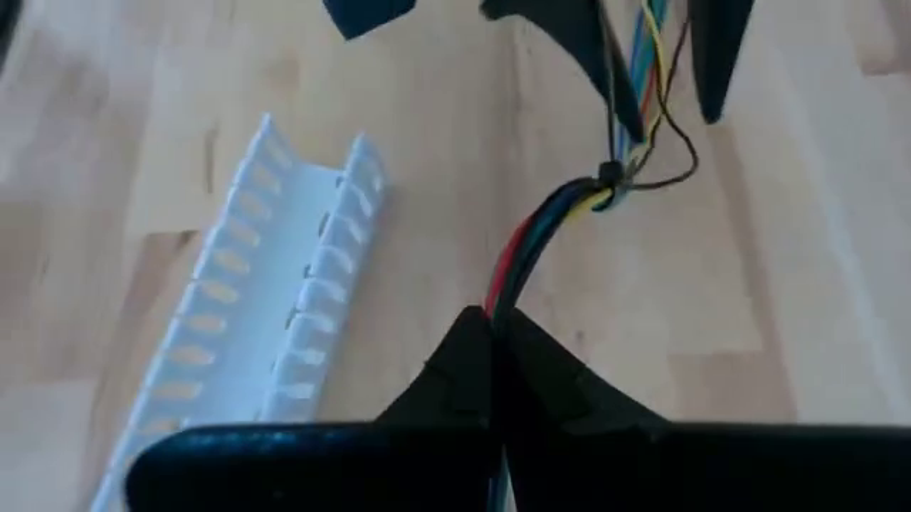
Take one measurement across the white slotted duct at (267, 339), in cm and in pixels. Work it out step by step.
Real size ≈ 6.5 cm
Edge pixels: (179, 303), (329, 365)
Size in pixels = √((329 - 179)² + (365 - 303)²) = 162 px
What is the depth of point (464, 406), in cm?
6.2
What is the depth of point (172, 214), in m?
0.24
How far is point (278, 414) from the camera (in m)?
0.17
